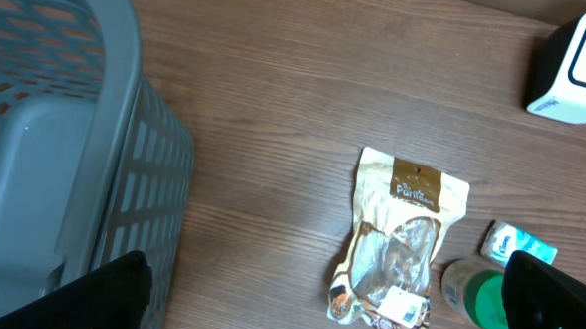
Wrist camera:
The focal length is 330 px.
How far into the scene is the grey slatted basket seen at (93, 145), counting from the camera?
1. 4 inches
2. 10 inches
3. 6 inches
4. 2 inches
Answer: 3
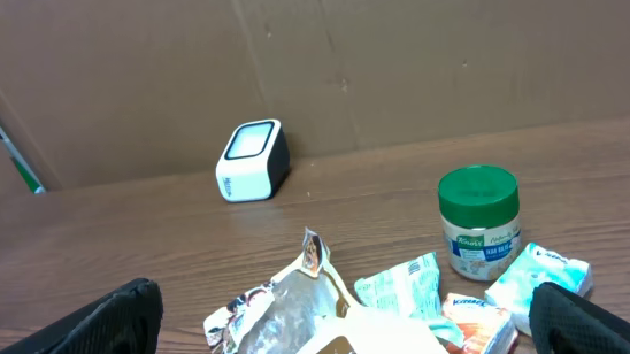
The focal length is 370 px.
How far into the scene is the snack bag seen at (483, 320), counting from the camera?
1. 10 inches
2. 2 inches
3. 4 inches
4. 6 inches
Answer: 1
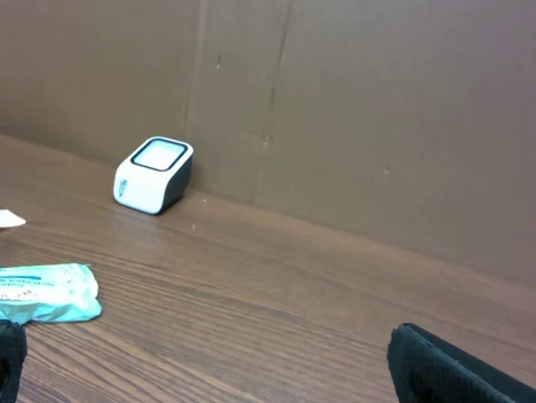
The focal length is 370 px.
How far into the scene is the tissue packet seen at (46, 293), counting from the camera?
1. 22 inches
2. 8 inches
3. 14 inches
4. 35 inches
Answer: 3
